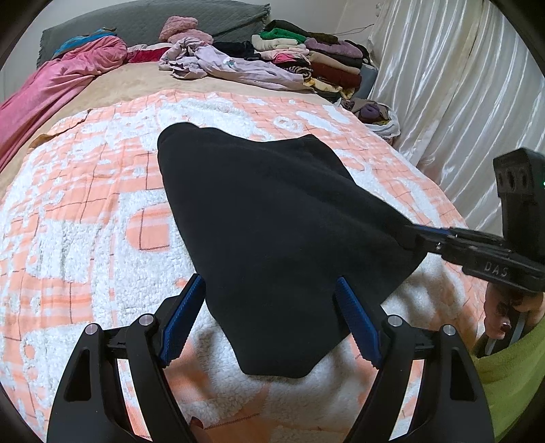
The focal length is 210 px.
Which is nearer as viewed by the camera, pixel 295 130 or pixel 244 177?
pixel 244 177

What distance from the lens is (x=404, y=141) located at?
4.034ft

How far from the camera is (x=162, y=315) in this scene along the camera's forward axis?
7.3cm

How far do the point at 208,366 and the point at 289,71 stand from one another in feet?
5.44

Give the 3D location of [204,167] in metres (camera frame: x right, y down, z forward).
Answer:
(-0.055, -0.047, 0.164)

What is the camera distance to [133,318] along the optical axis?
0.393 feet

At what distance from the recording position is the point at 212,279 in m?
0.12

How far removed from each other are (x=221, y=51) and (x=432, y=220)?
1760 mm

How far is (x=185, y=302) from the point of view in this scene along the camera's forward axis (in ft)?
0.28

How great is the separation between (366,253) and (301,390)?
11.4cm

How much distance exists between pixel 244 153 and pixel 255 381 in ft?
0.59

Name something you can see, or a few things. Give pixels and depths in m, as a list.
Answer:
- loose lilac garment [232, 68]: 0.645 m
- black garment [273, 218]: 0.143 m

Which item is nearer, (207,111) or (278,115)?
(207,111)

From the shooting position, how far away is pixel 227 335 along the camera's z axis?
113mm

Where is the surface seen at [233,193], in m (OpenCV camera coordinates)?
(-0.028, -0.023, 0.152)

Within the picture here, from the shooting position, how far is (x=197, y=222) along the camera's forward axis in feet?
0.47

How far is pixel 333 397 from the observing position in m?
0.11
